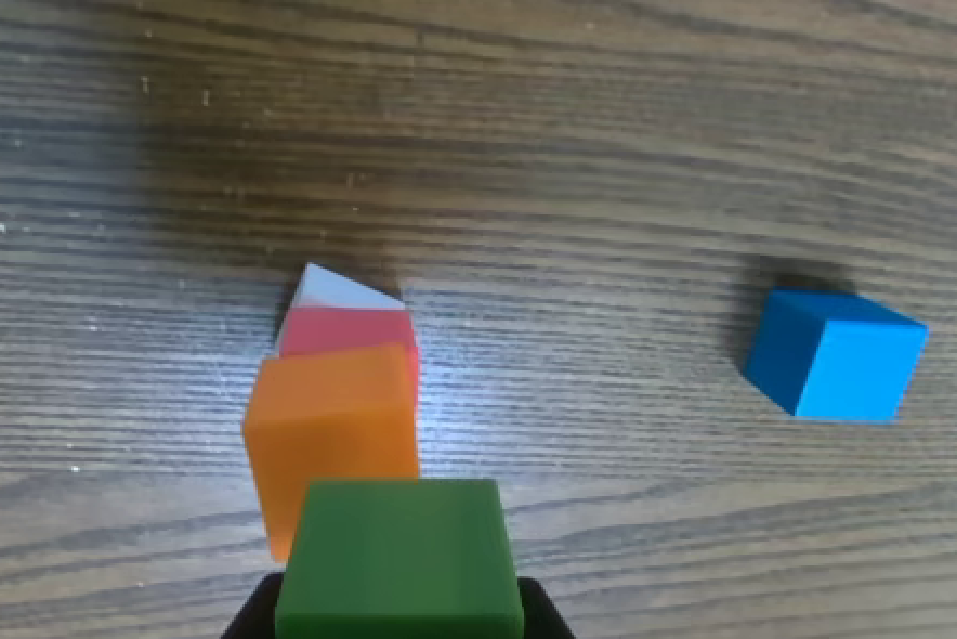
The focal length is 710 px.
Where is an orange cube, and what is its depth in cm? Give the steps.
Pixel: (334, 442)
Edges: (251, 462), (416, 443)
Size in the image = √((416 − 251)² + (462 − 443)²) = 166 px
Physical size ≈ 2.5 cm
Depth = focal length × physical size / size in the image = 710 × 2.5 / 166 = 10.7 cm
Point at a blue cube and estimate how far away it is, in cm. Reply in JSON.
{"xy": [836, 354], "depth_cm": 16.6}
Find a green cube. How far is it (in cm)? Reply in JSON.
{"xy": [392, 583], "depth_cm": 8.0}
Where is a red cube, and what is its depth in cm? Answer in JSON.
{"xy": [356, 336], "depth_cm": 13.8}
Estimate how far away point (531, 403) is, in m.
0.194
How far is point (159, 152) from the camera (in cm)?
16.1
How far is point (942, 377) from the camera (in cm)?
20.1
